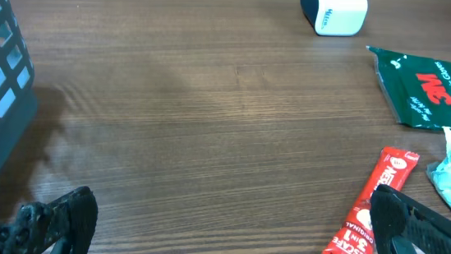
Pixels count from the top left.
axial distance tip to the small white scanner at (x=333, y=0)	15.5 inches
in-plane offset from the gripper axis to the small white scanner at (x=333, y=0)	Right 6.3 inches, then up 1.5 inches
remaining end effector advance to the green pouch at (x=441, y=94)	10.0 inches
